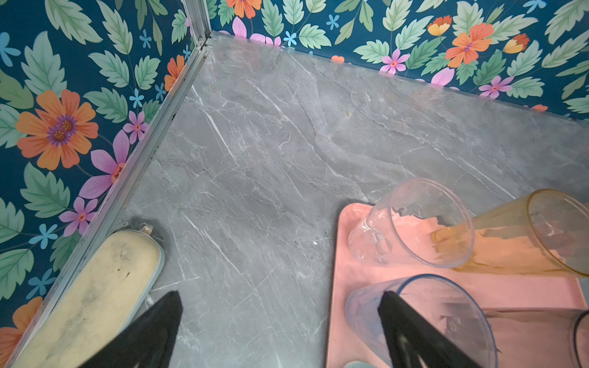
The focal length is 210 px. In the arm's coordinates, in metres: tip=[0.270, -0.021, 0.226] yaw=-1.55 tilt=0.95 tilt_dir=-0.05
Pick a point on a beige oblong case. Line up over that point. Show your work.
Beige oblong case: at (96, 296)
Where the gripper would land: (270, 299)
Error right in the picture ≈ -0.195 m
Error up in the picture ≈ 0.004 m
Picture right, in the arm's axes = (cos(yaw), sin(yaw)) = (cos(-1.55), sin(-1.55)) = (0.021, -1.000)
Picture up, in the arm's axes = (-sin(yaw), cos(yaw)) = (1.000, 0.021)
Move = error right · picture right + error up · picture up = -0.195 · (0.021, -1.000) + 0.004 · (1.000, 0.021) = (0.000, 0.195) m
Goal = tip + move = (0.270, -0.021) + (0.000, 0.195) = (0.270, 0.174) m
Distance to move = √(0.000² + 0.195²) = 0.195 m
Lined up already (within 0.02 m)? 0.195 ≥ 0.02, so no
